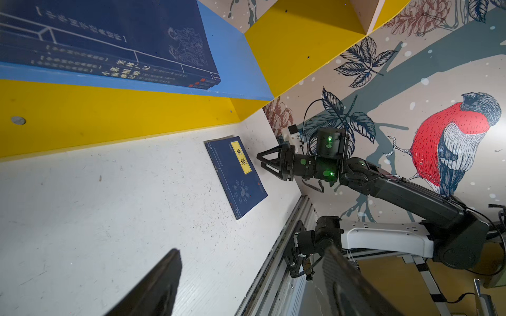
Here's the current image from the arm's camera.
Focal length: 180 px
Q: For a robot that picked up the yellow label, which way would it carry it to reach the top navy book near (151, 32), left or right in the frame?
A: left
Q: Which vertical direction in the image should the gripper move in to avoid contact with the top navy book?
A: down
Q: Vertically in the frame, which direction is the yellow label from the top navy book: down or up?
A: down
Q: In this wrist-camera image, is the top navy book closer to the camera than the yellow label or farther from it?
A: closer
